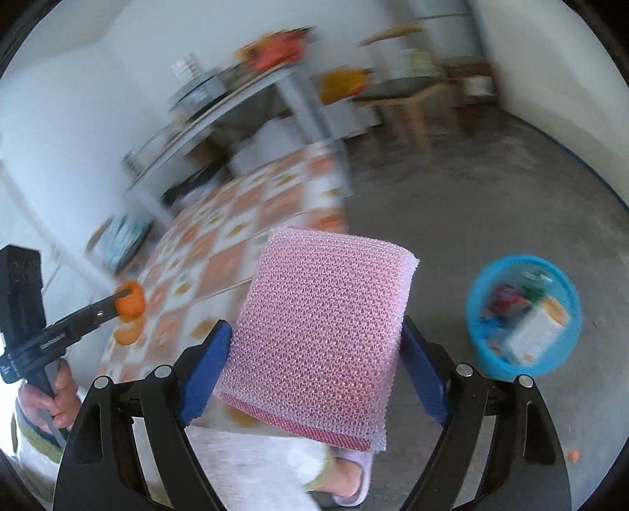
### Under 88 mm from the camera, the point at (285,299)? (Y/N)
N

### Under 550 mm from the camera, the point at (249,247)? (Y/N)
Y

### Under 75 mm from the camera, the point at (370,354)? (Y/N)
N

